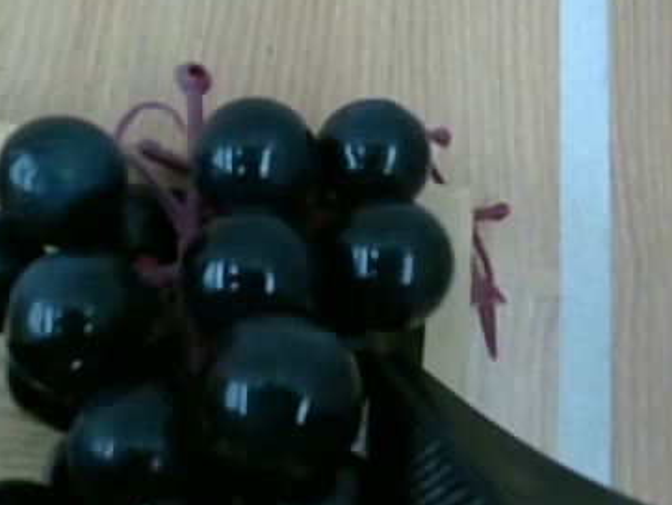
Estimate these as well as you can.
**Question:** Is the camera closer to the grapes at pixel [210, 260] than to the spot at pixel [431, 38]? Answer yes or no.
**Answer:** yes

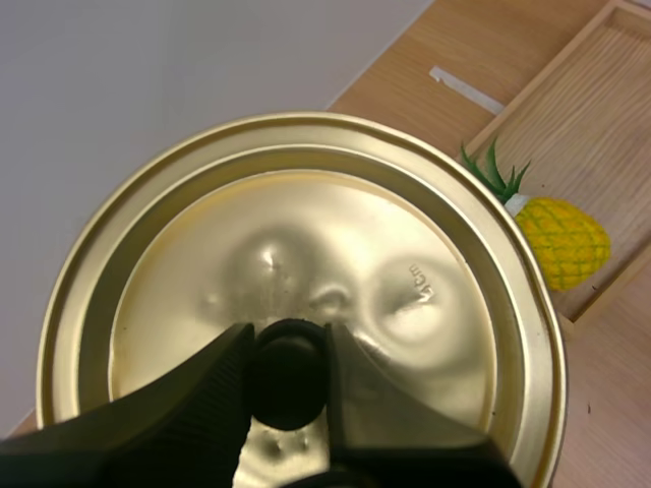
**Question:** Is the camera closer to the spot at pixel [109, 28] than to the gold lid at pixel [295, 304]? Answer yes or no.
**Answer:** no

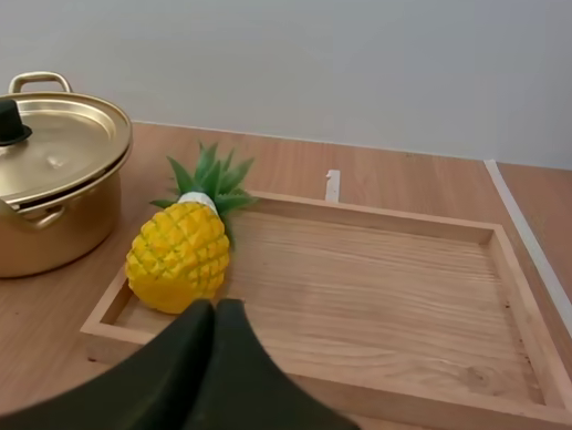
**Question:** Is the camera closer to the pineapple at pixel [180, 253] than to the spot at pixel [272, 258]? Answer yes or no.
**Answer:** yes

